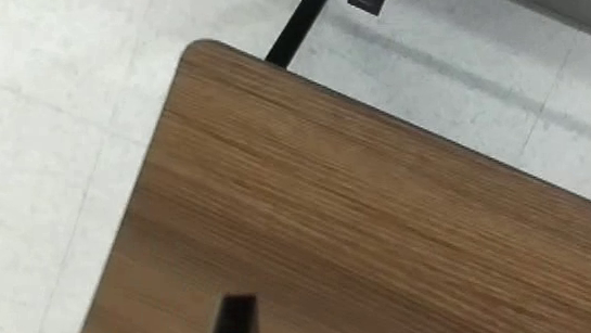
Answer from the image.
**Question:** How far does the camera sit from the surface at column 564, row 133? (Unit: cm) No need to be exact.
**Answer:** It's roughly 122 cm from the lens.

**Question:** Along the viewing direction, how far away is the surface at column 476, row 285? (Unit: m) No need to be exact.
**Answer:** Around 0.53 m.

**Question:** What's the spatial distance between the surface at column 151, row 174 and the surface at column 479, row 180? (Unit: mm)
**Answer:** Just about 225 mm.

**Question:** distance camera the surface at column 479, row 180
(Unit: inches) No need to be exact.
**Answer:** Around 21 in.

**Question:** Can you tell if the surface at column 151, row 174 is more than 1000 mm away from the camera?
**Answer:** no

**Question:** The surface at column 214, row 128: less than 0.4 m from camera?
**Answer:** no

